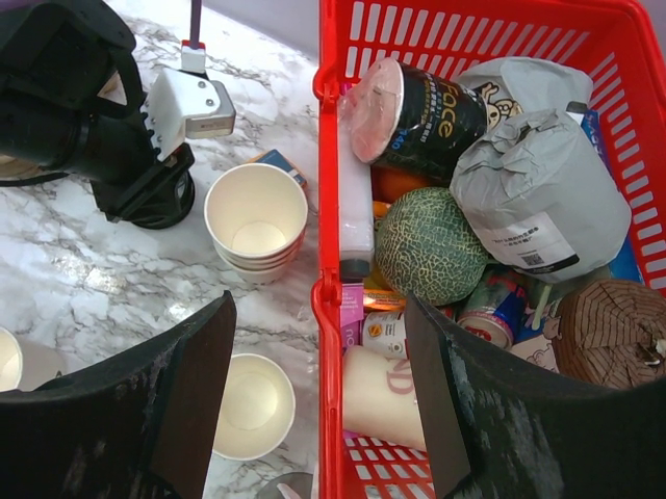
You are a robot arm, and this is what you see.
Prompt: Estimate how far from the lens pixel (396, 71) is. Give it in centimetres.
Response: approximately 36.4 centimetres

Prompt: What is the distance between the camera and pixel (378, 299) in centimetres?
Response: approximately 46.4 centimetres

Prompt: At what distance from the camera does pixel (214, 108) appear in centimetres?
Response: approximately 31.9 centimetres

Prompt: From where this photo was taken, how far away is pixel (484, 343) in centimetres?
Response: approximately 9.7 centimetres

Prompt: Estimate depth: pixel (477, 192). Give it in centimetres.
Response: approximately 33.3 centimetres

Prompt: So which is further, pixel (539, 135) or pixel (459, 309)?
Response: pixel (459, 309)

